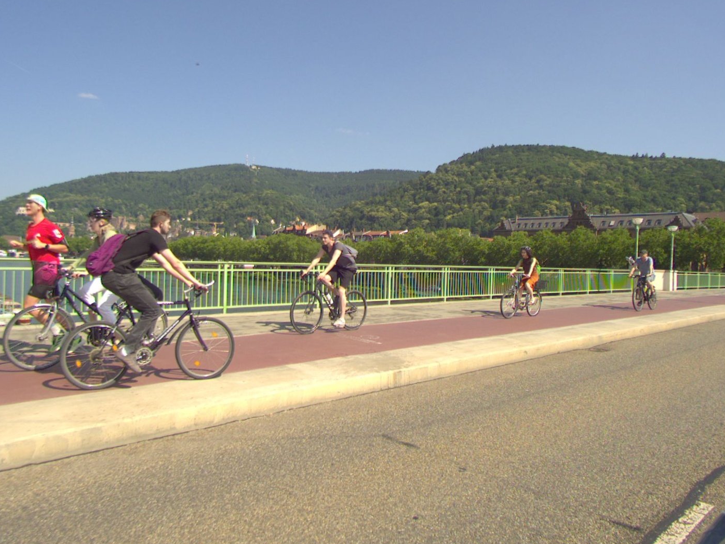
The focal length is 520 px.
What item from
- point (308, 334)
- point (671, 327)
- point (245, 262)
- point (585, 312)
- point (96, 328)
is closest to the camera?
point (96, 328)

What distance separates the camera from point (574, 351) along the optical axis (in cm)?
925

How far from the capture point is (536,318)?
12369 mm

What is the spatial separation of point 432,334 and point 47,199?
615 cm

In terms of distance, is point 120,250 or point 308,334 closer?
point 120,250

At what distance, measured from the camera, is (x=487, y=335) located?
9.24 meters

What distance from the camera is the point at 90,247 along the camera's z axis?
4.64 metres

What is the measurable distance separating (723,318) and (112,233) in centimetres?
1762

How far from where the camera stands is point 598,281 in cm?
2308

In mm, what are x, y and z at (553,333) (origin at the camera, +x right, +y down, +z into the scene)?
(3568, 1106, 10007)

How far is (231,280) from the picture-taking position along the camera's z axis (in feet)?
34.4

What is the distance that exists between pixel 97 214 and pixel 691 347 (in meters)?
10.6

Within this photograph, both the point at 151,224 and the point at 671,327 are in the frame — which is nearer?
the point at 151,224

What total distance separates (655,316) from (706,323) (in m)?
1.68

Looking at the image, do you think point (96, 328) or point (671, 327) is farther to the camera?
point (671, 327)

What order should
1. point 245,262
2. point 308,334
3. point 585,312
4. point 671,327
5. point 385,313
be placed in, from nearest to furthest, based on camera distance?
point 308,334, point 245,262, point 385,313, point 671,327, point 585,312

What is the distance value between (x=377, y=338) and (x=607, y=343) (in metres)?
4.98

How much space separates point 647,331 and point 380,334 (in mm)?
6957

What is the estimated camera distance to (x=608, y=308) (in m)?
15.7

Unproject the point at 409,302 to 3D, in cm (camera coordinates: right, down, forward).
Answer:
(130, 81, 1464)

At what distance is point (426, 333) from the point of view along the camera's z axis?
903 centimetres

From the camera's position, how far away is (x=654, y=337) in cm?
1148

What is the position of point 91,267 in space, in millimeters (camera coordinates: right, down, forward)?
(-2509, -36, 4605)
